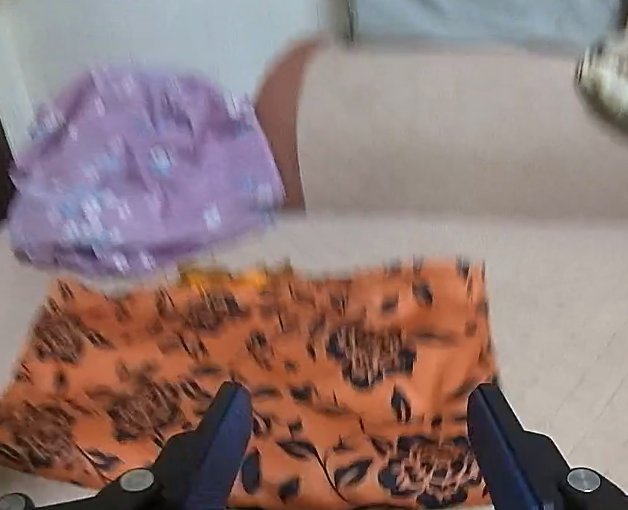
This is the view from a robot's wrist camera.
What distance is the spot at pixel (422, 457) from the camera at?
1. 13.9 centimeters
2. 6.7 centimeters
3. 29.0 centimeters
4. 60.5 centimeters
3
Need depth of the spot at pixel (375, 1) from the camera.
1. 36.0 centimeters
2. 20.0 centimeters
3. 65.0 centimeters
3
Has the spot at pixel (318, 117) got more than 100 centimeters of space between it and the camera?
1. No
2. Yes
1
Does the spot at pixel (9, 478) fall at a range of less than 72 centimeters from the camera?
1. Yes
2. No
1
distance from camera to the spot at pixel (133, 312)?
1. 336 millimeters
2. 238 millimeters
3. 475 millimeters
3
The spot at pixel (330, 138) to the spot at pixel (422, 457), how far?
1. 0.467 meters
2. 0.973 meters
1
